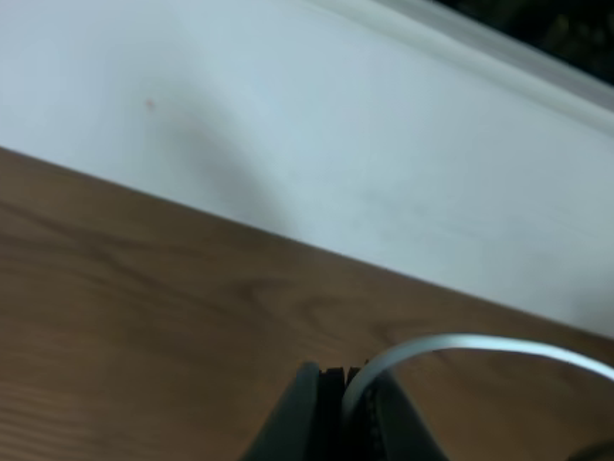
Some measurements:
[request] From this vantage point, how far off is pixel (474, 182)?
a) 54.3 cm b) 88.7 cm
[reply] a
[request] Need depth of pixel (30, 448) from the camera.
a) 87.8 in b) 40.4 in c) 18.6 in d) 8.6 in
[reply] c
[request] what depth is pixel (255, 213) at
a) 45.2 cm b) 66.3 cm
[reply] b
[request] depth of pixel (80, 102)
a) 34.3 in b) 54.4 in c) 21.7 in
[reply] c
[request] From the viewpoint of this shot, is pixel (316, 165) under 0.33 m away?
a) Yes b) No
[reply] b
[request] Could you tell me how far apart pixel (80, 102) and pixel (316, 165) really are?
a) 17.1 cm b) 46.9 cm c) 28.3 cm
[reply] c
